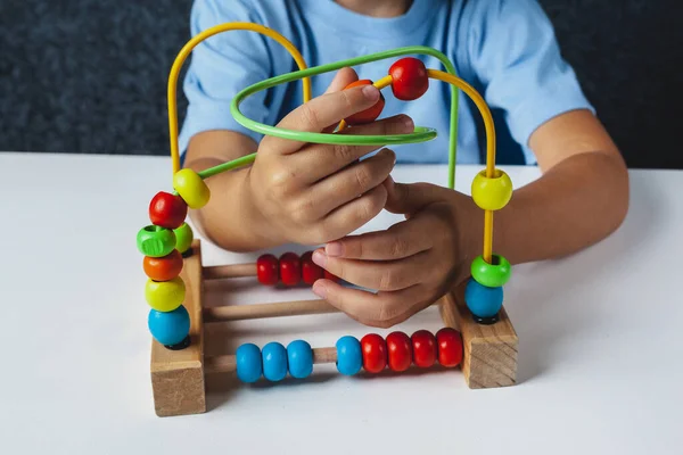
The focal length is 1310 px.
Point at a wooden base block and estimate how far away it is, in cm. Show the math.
Pixel: (187, 361)
Edge pixels: (175, 413), (198, 240)
Size in the image = √((198 − 175)² + (413 − 240)²) = 175 px
Actual size ≈ 8.8 cm
Depth = focal length × actual size ÷ size in the image = 1310 × 8.8 ÷ 175 = 65.9 cm
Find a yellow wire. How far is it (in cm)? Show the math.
Pixel: (488, 145)
Edge pixels: (463, 81), (488, 261)
Size in the image = √((488 − 463)² + (261 − 81)²) = 182 px
Actual size ≈ 9.1 cm
Depth = focal length × actual size ÷ size in the image = 1310 × 9.1 ÷ 182 = 65.5 cm
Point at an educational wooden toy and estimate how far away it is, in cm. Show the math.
Pixel: (277, 361)
Edge pixels: (147, 296), (505, 204)
Size in the image = √((505 − 147)² + (296 − 204)²) = 370 px
Actual size ≈ 19.1 cm
Depth = focal length × actual size ÷ size in the image = 1310 × 19.1 ÷ 370 = 67.6 cm
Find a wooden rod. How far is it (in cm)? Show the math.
Pixel: (266, 311)
Edge pixels: (204, 315), (336, 308)
Size in the image = √((336 − 204)² + (315 − 308)²) = 132 px
Actual size ≈ 7.3 cm
Depth = focal length × actual size ÷ size in the image = 1310 × 7.3 ÷ 132 = 72.4 cm
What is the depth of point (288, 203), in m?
0.67
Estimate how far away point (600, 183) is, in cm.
82.9
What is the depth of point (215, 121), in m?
0.87
